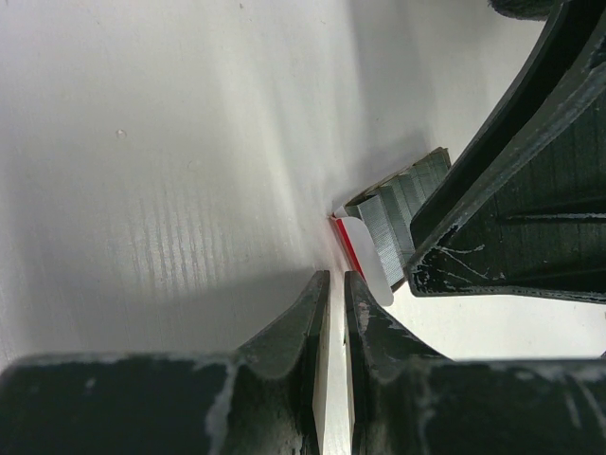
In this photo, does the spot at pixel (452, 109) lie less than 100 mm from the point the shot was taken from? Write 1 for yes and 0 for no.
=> 0
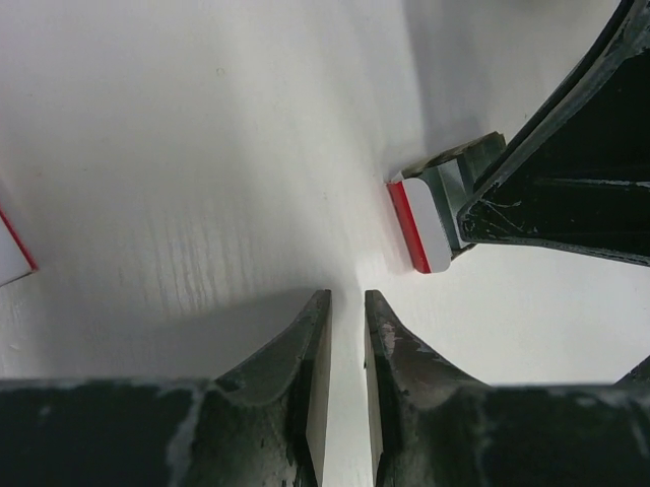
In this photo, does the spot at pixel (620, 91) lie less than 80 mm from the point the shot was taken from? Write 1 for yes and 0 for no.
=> 0
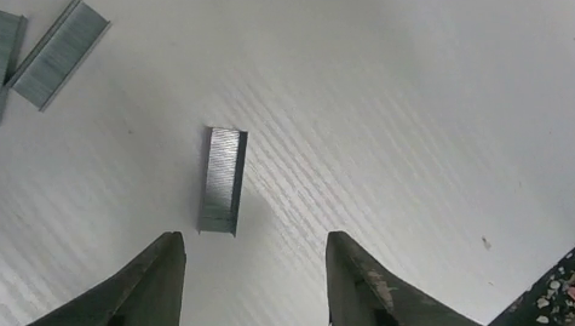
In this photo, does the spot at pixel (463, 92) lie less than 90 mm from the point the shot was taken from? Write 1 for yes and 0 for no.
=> 0
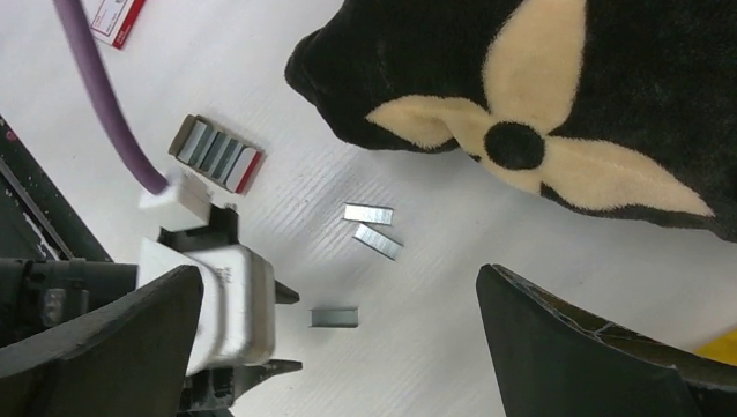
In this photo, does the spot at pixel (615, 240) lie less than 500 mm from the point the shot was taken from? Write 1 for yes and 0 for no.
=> 1
